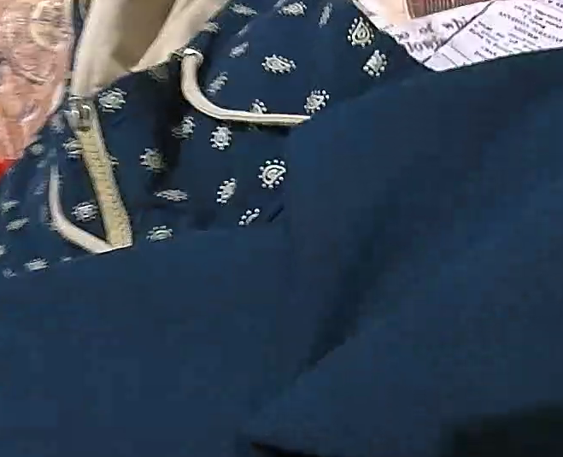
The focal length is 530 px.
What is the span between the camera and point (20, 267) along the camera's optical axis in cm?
24.5

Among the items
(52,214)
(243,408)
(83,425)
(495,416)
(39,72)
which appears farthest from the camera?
(39,72)

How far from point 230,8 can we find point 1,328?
0.195m

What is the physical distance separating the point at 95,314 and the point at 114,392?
0.038m

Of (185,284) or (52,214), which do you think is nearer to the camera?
(185,284)

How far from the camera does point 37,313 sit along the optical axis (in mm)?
220

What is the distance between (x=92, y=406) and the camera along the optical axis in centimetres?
17.7

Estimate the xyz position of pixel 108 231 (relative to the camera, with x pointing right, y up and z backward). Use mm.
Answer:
(-74, 1, -220)

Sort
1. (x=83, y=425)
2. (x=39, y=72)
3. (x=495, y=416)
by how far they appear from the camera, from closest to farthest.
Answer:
(x=495, y=416)
(x=83, y=425)
(x=39, y=72)

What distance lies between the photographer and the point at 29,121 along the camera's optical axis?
0.466m

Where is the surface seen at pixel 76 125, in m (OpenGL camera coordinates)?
(-0.086, 0.047, -0.214)

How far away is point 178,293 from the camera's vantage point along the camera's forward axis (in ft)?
0.607

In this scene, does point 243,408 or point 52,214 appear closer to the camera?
point 243,408

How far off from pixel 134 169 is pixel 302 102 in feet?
0.235

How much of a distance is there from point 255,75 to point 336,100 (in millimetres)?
40

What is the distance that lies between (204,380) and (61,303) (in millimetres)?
91

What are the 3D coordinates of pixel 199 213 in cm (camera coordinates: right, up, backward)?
(-3.1, 0.6, -19.8)

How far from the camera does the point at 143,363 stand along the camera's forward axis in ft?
0.579

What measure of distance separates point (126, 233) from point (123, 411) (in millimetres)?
77

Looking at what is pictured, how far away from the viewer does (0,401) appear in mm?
205

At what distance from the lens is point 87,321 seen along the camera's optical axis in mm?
201

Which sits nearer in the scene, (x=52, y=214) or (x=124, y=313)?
(x=124, y=313)

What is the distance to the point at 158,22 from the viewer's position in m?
0.258
